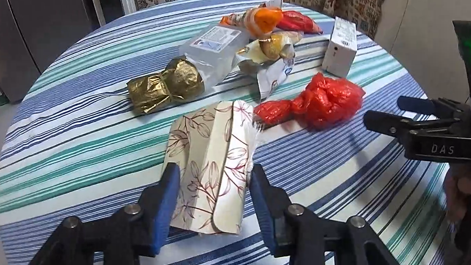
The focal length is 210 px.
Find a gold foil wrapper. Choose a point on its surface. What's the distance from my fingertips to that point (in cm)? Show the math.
Where the fingertips would meet: at (212, 166), depth ≈ 13.1 cm
Gold foil wrapper: at (178, 83), depth ≈ 21.5 cm
Forward = object depth − fingertip depth = 21.5 − 13.1 = 8.4 cm
Right of the fingertips ≈ -3.4 cm
Down from the fingertips ≈ -6.3 cm
Distance = √(forward² + right² + down²) = √(8.4² + (-3.4)² + (-6.3)²) = 11.0 cm
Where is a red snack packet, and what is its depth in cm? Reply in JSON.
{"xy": [294, 21], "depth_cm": 31.7}
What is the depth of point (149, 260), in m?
0.122
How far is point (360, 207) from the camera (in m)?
0.138
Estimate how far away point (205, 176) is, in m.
0.114
